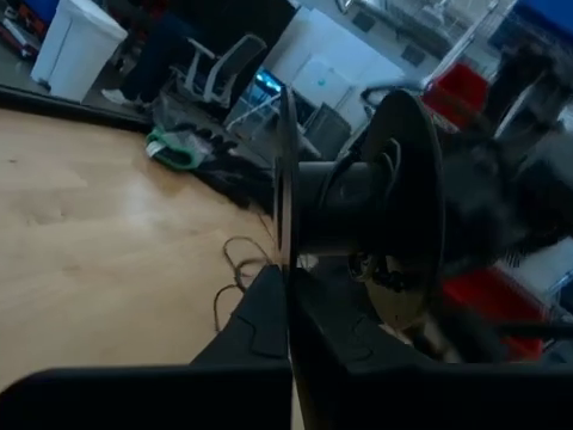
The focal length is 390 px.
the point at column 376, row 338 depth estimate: 2.6 inches
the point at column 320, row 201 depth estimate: 4.5 inches
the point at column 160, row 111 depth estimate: 23.8 inches
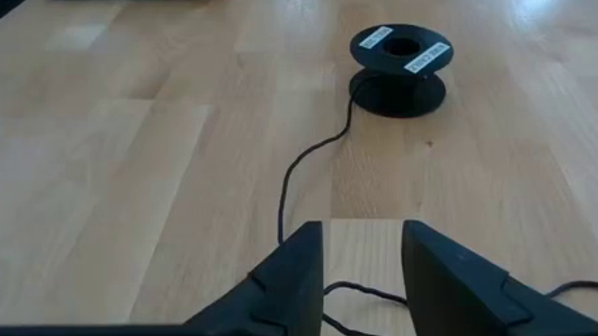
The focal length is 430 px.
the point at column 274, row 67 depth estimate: 13.4 inches
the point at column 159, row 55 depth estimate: 14.3 inches
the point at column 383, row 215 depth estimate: 8.8 inches
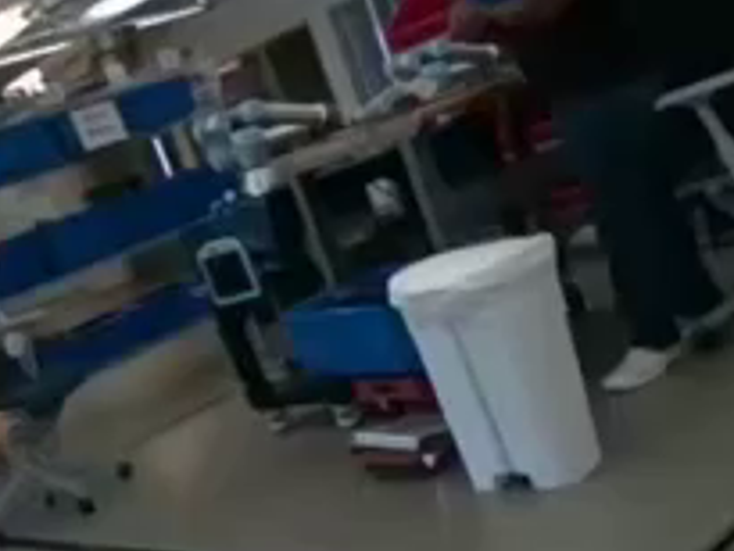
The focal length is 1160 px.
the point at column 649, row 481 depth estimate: 110.8 inches
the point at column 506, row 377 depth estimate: 117.1 inches
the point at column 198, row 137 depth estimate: 175.8 inches
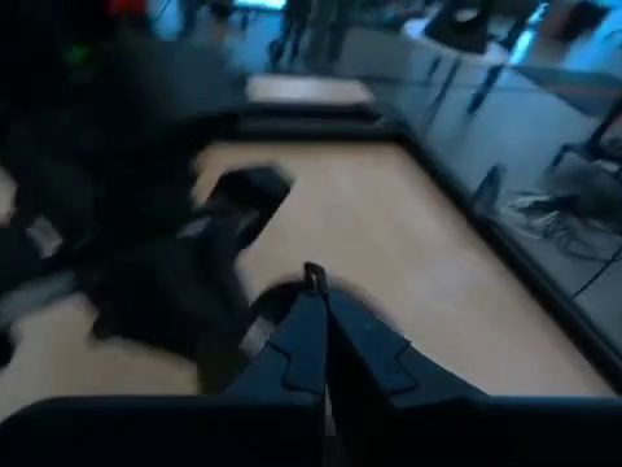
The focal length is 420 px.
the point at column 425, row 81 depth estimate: 127.7 inches
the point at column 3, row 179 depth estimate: 14.1 inches
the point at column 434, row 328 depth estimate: 14.1 inches
